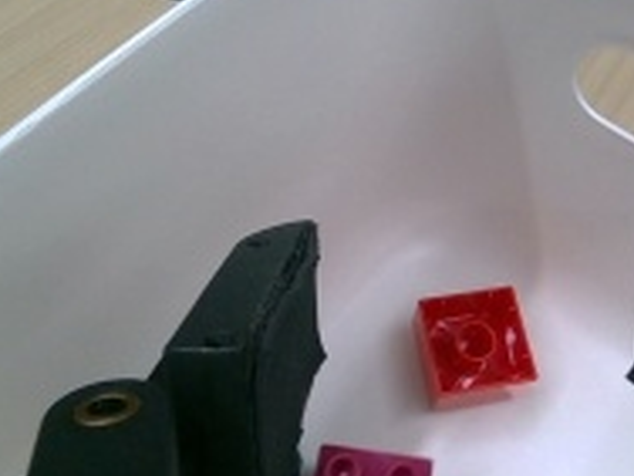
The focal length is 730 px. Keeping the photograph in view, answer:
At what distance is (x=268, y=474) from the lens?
0.080 metres

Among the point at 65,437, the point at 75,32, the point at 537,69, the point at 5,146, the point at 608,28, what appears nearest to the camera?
the point at 65,437

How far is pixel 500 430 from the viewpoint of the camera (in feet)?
0.768

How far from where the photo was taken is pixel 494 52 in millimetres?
189

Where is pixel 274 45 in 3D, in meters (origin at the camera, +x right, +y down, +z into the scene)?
(-0.008, -0.038, 0.148)

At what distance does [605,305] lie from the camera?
0.779 ft

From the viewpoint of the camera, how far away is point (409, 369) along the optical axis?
241 millimetres

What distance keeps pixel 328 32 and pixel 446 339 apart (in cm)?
10.9

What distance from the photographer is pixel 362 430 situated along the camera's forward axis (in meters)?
0.231

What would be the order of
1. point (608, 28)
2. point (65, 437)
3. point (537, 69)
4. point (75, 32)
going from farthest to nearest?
1. point (75, 32)
2. point (537, 69)
3. point (608, 28)
4. point (65, 437)

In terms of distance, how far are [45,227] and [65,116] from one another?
2.0cm

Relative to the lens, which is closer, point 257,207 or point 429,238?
point 257,207

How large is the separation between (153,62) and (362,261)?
13.4 centimetres

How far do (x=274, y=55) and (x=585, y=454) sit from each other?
165mm

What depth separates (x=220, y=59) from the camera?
138mm

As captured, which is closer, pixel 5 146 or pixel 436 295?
pixel 5 146

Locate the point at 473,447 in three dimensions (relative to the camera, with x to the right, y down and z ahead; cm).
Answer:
(5.1, 6.8, 23.1)

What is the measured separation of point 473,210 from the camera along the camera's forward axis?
24.1 cm

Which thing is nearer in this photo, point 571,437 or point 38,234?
point 38,234

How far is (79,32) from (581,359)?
9.51 inches

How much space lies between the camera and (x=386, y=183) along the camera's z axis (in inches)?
8.82

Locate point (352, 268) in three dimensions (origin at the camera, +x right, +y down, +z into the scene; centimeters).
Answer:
(1.3, 1.0, 24.6)

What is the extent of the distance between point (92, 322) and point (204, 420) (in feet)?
0.274
